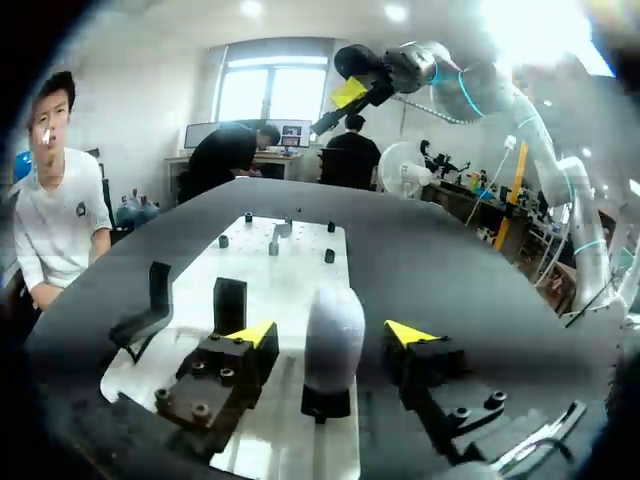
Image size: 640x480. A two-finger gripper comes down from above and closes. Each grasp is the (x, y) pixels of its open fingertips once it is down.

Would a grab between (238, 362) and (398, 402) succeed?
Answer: No

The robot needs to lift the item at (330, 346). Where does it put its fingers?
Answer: [[277, 360], [378, 365]]

